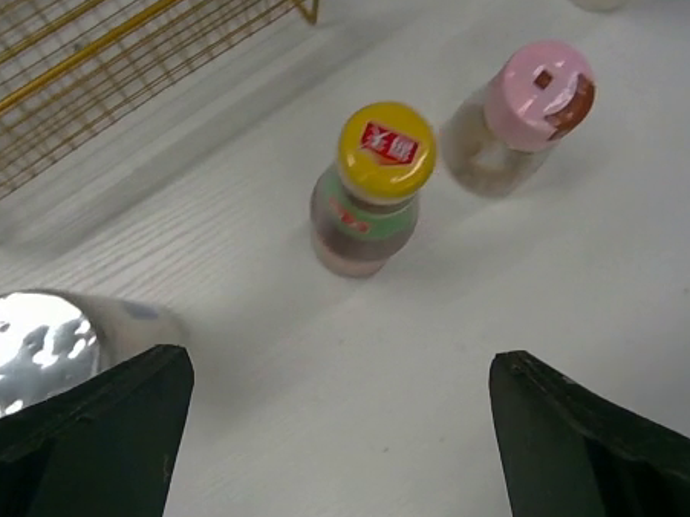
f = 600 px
Pixel (620, 29) is at a depth of 413 mm.
Checking pixel (251, 236) against pixel (397, 245), the farther from the camera turns out to be pixel (251, 236).
The distance from the camera to pixel (450, 97) comes out to 400 mm.
From where the picture was taken, pixel (227, 91) is about 391 mm away.
distance from pixel (227, 91) to pixel (296, 136) is roughly 53 mm
